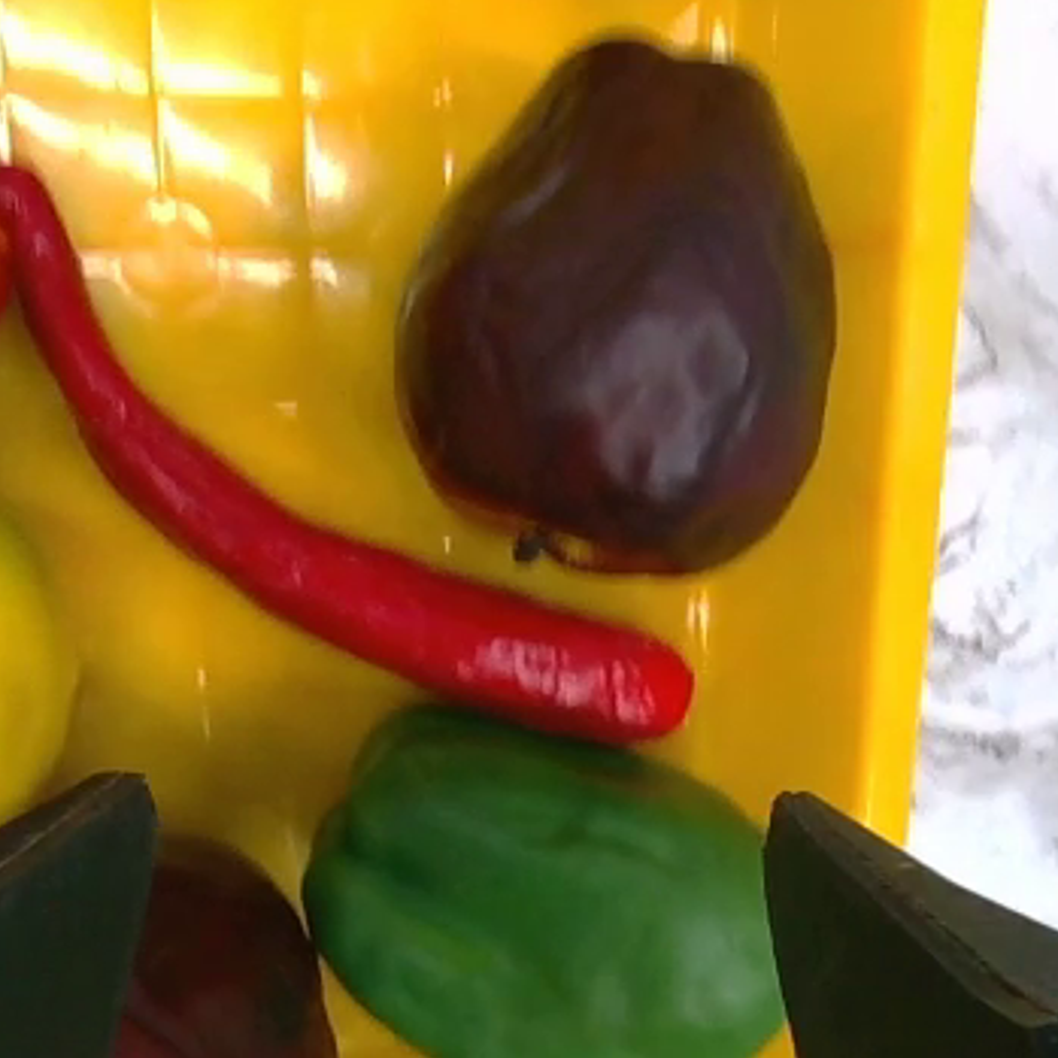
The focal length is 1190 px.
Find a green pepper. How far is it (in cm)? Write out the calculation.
Pixel: (541, 907)
Edges: (334, 809), (770, 1036)
Span in the image = √((770 − 334)² + (1036 − 809)²) = 492 px
Physical span ≈ 8.8 cm
Distance = focal length × physical span / span in the image = 1190 × 8.8 / 492 = 21.3 cm
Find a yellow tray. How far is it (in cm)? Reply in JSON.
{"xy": [253, 110], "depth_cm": 21.3}
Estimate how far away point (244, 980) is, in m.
0.19
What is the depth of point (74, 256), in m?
0.21
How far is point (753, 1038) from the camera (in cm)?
21.2
